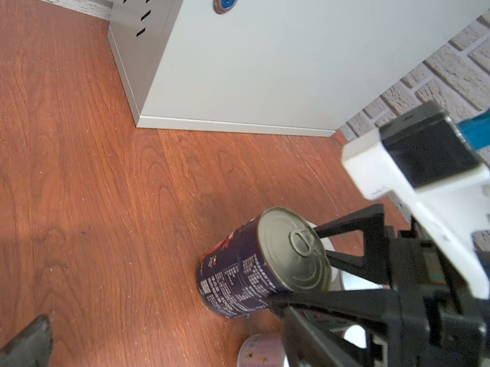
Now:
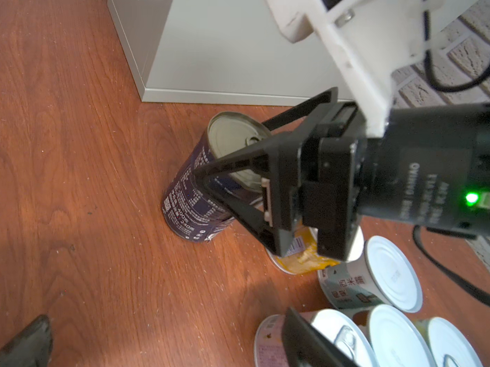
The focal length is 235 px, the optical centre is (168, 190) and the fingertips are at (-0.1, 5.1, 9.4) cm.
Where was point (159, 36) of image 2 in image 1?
[155, 70]
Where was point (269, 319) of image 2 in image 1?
[251, 338]
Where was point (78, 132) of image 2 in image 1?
[76, 155]
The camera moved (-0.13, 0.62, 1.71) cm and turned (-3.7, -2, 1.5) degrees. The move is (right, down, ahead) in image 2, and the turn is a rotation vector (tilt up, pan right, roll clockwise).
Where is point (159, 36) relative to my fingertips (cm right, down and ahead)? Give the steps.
Match in image 1: (155, 70)
Lens distortion: small
Without the rotation = (155, 70) rotated by (3.7, 2, -1.5) degrees = (159, 51)
Parallax in y = 51 - 36 = 15 px
Pixels from centre = 51 - 190 = -139 px
Depth = (focal length · move down - pixels from centre · move ahead) / parallax = (235 · 0.62 - (-139) · 1.71) / 15 = (145.7 - (-237.69)) / 15 = 383.39 / 15 = 25.6 cm
Right of the camera ≈ -0.9 cm
Down from the camera ≈ -15.8 cm
From the fingertips = (right, down, depth) - fingertips = (-0.9, -15.8, 25.6) - (-0.1, 5.1, 9.4) = (-0.8, -20.9, 16.2) cm
Between the fingers? no
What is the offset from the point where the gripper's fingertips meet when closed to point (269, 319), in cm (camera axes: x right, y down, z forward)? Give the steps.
Match in image 1: (251, 338)
Lens distortion: small
Without the rotation = (251, 338) rotated by (3.7, 2, -1.5) degrees = (261, 317)
Parallax in x = 261 - 269 = -8 px, too small to triangulate
Depth by eye ≈ 23.6 cm
Right of the camera ≈ 10.2 cm
Down from the camera ≈ 12.1 cm
From the fingertips = (right, down, depth) - fingertips = (10.2, 12.1, 23.6) - (-0.1, 5.1, 9.4) = (10.3, 7.0, 14.2) cm
Between the fingers? no
